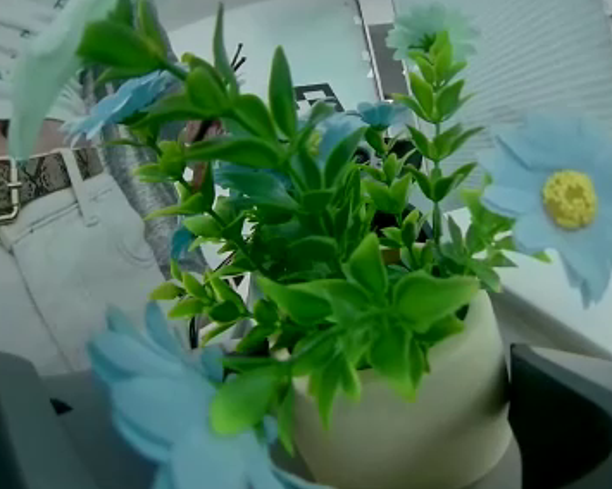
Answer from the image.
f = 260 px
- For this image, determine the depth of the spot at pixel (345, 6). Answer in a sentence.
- That's 1.81 metres.
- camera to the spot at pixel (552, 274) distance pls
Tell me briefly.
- Roughly 0.18 metres.
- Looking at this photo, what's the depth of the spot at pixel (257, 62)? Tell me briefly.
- 2.09 metres from the camera.
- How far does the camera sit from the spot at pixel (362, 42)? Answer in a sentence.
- The spot at pixel (362, 42) sits about 1.89 metres away.
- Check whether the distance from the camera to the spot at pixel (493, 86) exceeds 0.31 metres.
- yes
